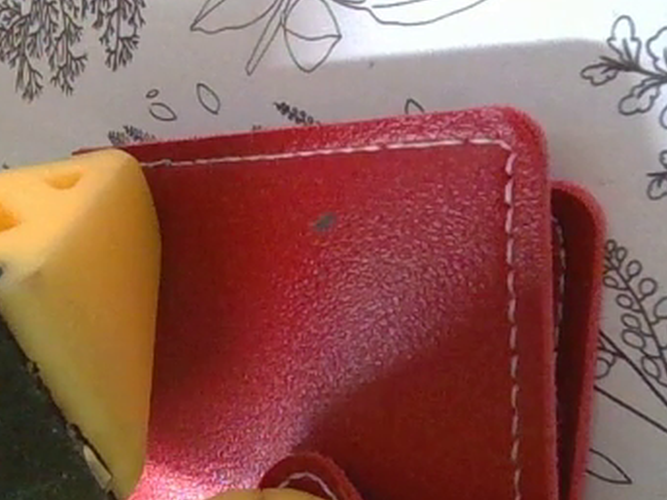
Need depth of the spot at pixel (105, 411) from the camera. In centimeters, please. About 7.8 centimeters
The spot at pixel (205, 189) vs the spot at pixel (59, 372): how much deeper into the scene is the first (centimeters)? About 2.4 centimeters
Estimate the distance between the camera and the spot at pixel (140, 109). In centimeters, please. About 12.0 centimeters
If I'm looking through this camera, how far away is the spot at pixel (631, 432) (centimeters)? About 8.5 centimeters
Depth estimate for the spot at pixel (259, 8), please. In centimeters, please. About 10.3 centimeters
